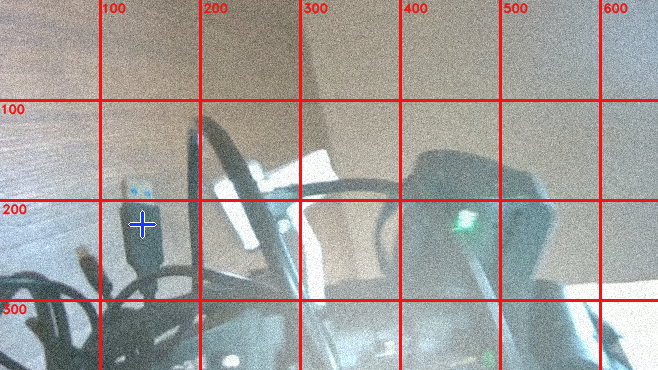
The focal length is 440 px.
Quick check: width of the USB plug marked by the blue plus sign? The USB plug marked by the blue plus sign: about 0.016 m.
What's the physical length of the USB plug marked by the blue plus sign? Roughly 0.042 m.
